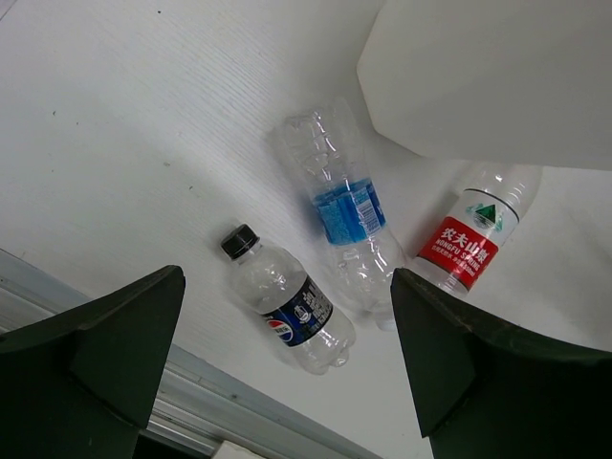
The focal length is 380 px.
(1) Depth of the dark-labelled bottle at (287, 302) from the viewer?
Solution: 12.6 inches.
